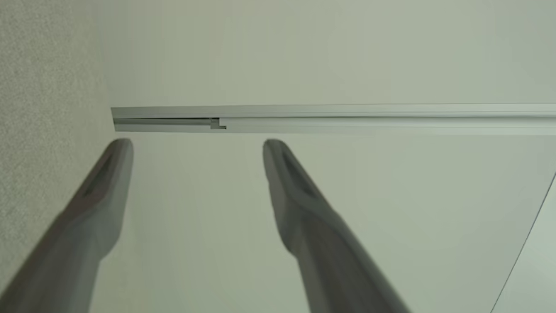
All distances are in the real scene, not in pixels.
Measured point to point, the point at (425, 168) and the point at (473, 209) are 18.0cm apart.
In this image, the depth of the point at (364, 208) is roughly 90.5cm.
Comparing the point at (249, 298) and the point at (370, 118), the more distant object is the point at (249, 298).
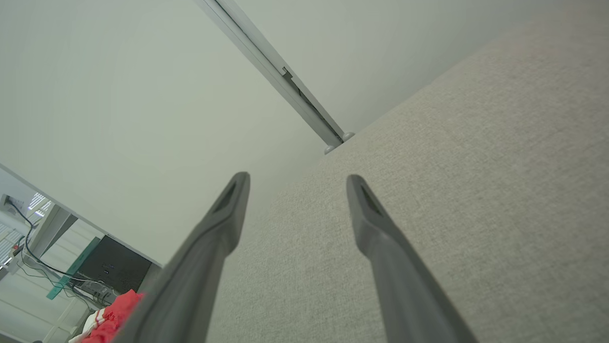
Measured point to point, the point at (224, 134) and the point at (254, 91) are 17.2cm apart.
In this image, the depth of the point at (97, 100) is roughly 71.0cm.
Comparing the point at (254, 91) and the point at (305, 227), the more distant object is the point at (254, 91).
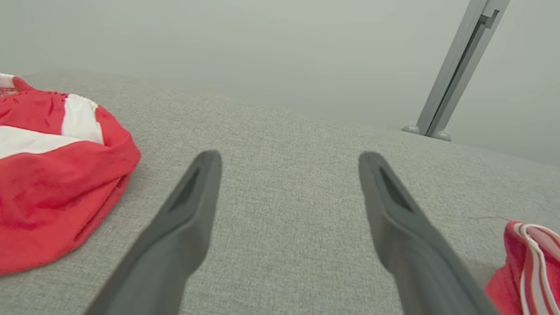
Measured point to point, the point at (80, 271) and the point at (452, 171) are 36.2cm apart.
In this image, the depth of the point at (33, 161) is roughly 24.8cm.
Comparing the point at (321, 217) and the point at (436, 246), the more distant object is the point at (321, 217).
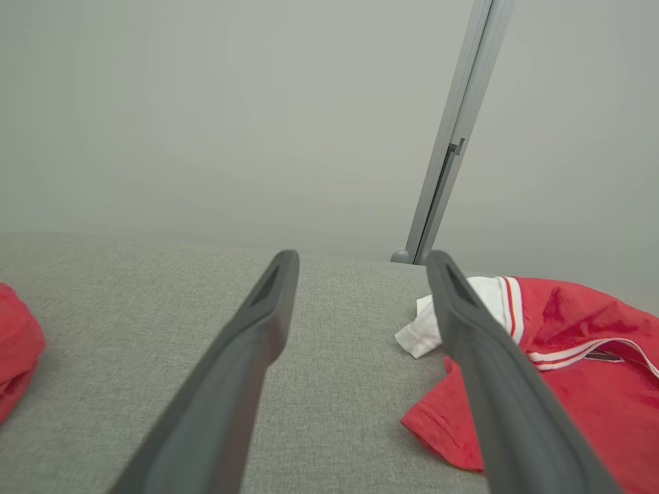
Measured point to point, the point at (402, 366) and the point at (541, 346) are 13.5cm apart.
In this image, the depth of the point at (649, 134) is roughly 60.2cm.
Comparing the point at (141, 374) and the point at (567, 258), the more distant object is the point at (567, 258).
